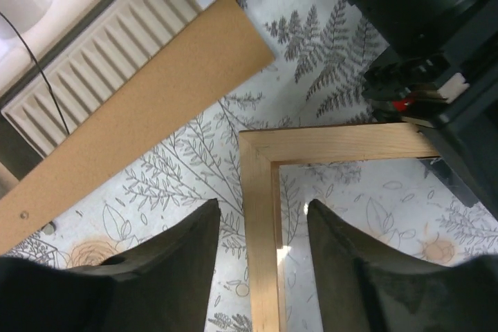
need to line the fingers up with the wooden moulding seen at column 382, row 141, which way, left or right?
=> right
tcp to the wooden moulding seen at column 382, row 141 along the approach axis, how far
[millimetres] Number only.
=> 17
